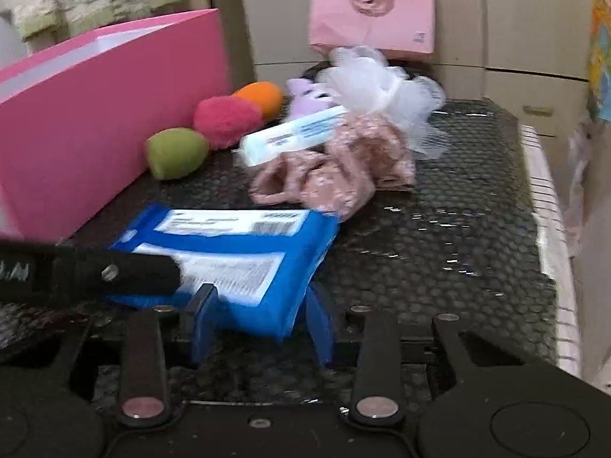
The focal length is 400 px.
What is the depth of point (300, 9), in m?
1.032
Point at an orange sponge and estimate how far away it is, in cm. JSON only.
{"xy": [266, 95], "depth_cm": 35.9}
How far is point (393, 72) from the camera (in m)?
0.271
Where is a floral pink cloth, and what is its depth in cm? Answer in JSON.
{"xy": [366, 155], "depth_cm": 22.4}
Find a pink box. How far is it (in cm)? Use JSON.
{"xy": [30, 150], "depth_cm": 22.5}
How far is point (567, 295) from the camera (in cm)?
15.9
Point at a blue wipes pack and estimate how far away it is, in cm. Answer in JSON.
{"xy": [260, 258], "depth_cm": 16.1}
